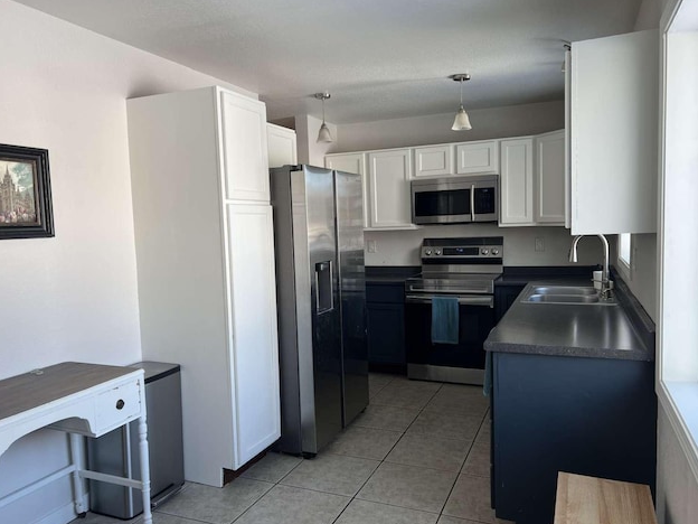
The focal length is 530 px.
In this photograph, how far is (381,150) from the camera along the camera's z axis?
16.3 feet

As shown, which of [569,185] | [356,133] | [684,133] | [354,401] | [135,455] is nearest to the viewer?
[684,133]

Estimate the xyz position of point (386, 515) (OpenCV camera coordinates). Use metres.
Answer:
(0.18, 1.21, 2.55)

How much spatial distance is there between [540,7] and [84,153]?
2.35 m

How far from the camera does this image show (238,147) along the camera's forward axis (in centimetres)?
280

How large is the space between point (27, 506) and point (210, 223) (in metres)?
1.54

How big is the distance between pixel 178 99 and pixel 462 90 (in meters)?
2.31

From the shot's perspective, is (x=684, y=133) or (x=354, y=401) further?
(x=354, y=401)

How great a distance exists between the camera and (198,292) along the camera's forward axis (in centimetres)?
282

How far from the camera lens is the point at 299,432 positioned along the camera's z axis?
3.19 meters

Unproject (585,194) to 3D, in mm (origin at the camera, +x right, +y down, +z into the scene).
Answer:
(950, -272, 2139)

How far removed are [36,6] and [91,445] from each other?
207cm

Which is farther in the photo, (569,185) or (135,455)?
(135,455)

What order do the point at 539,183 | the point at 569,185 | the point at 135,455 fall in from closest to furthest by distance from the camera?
1. the point at 569,185
2. the point at 135,455
3. the point at 539,183

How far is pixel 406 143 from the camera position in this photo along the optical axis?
5.21 m

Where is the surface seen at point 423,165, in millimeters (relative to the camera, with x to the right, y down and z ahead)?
(672, -875, 4813)

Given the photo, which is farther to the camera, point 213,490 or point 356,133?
point 356,133

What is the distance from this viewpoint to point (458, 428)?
141 inches

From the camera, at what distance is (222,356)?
2785 mm

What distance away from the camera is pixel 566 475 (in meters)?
1.89

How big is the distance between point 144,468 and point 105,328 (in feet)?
2.63

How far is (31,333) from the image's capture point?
2.37 m

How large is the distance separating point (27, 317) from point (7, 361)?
0.66 feet
